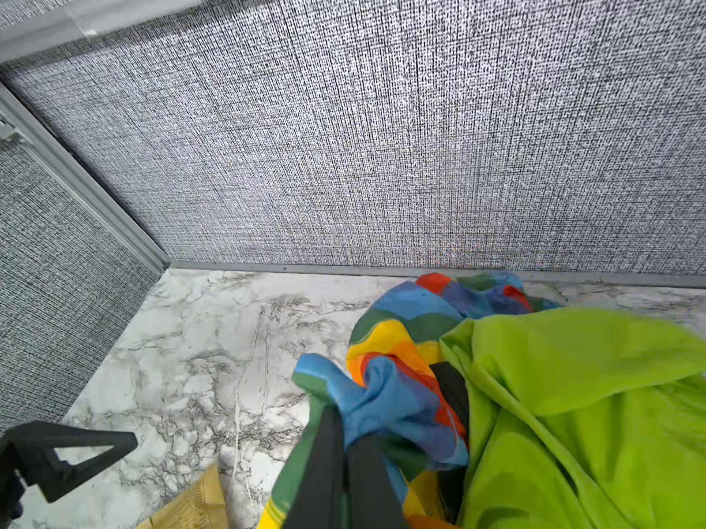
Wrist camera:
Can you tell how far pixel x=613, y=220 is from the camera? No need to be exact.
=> Seen from the camera, pixel x=613, y=220 lies at a depth of 453mm.
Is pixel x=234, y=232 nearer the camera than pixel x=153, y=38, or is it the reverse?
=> Between pixel x=234, y=232 and pixel x=153, y=38, the one that comes first in depth is pixel x=153, y=38.
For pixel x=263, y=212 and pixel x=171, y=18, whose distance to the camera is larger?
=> Between pixel x=263, y=212 and pixel x=171, y=18, the more distant from the lens is pixel x=263, y=212.
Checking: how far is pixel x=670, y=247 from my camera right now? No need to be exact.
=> Seen from the camera, pixel x=670, y=247 lies at a depth of 462mm.
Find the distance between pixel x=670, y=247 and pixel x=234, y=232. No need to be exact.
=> The straight-line distance between pixel x=670, y=247 and pixel x=234, y=232 is 793mm.
